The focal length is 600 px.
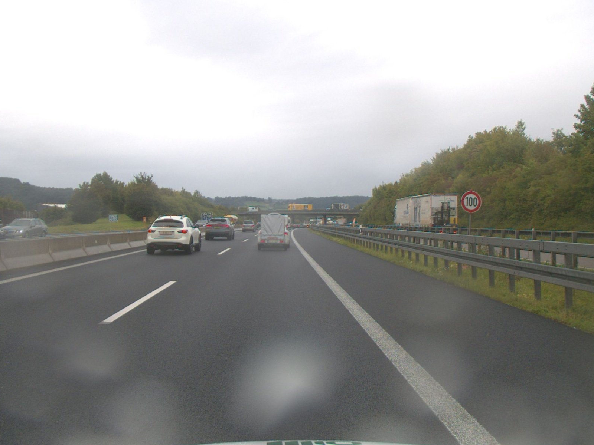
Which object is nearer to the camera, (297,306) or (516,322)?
(516,322)

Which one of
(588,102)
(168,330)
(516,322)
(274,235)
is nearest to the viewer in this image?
(168,330)

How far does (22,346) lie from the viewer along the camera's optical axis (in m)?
7.02

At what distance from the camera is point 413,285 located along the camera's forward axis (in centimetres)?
1471

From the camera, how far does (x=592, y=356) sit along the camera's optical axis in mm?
7082

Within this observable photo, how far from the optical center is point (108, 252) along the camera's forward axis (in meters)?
25.9

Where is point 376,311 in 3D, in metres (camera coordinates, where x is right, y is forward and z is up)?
(1.34, 10.16, -1.44)

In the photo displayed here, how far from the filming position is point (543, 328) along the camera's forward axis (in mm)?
8873

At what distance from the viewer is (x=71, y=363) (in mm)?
6410

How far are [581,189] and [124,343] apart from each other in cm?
4347

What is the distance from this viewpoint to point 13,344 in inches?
282

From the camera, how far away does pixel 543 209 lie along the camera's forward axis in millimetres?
50941

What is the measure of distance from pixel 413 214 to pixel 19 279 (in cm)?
5305

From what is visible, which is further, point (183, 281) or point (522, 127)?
point (522, 127)

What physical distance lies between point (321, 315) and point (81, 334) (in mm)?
3833

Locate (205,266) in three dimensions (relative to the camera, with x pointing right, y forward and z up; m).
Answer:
(-2.98, 19.42, -1.37)

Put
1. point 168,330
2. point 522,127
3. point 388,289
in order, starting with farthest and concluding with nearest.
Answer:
point 522,127 → point 388,289 → point 168,330

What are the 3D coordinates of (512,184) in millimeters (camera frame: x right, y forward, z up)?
(20331, 57186, 3390)

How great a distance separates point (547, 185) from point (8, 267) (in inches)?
1776

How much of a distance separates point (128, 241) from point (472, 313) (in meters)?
22.7

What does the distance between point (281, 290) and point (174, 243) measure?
12.8m

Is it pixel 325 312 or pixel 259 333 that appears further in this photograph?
pixel 325 312

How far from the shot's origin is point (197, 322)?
9090mm
